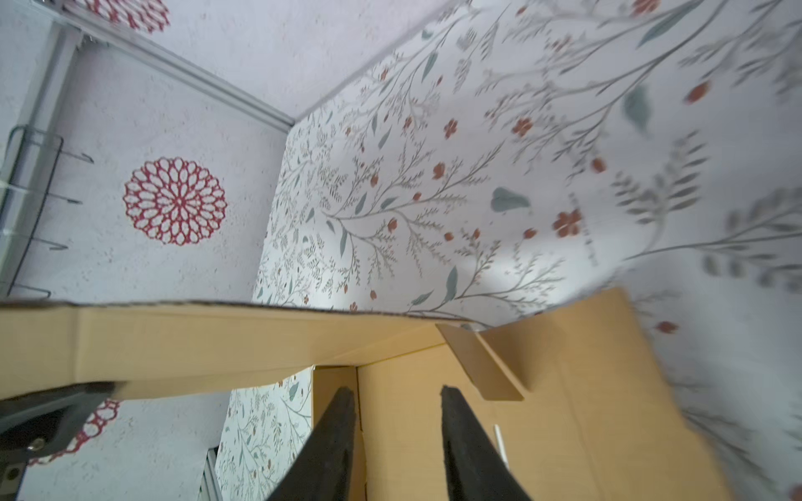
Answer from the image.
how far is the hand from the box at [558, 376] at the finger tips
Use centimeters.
12.0 cm.
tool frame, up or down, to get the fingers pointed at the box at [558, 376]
Down.
